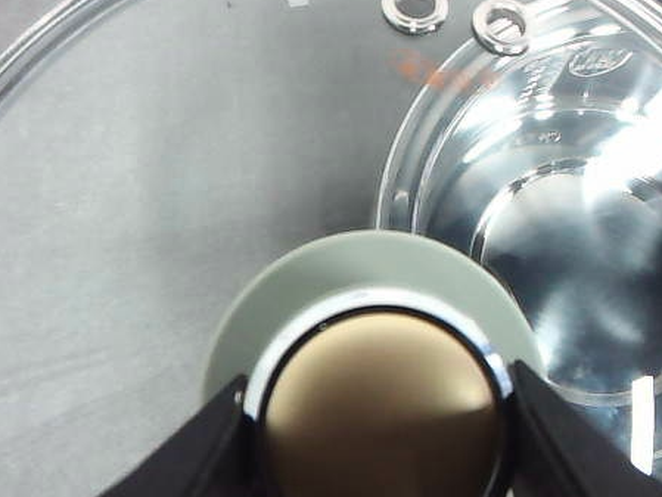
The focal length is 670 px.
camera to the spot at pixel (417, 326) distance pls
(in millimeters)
109 millimeters, roughly.
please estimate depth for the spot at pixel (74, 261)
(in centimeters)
Roughly 42.8 centimeters.
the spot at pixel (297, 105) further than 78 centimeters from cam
no
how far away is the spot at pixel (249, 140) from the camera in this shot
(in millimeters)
It's about 436 millimeters away.
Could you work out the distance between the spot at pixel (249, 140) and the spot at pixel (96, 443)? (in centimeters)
Approximately 20.1 centimeters.
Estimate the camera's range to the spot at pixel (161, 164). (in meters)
Around 0.437 meters.
